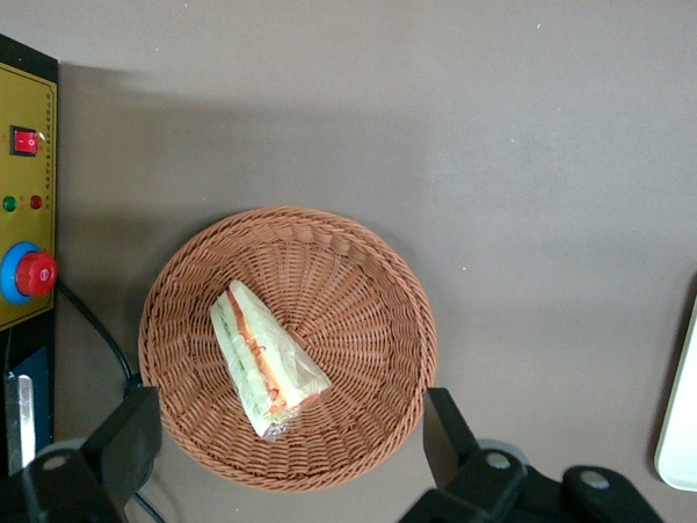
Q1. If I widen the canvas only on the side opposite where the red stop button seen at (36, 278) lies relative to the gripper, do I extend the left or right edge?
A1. Right.

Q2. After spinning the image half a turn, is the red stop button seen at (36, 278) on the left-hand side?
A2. No.

